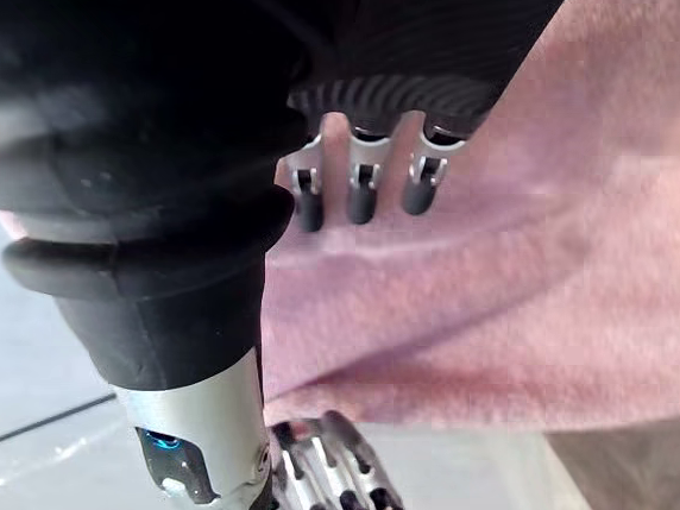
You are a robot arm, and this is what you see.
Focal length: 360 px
Query: In this image, is point (445,82) over 5 cm away from the camera? (Y/N)
Result: Y.
Query: How far is point (459,13) located from point (559,255) in centimeters?
Result: 19.2
Query: Distance of point (445,82) relative to point (238,148) in centimeters?
Result: 5.2
Query: What's the distance to point (459,13) from the camera position in centimeters?
Result: 5.7
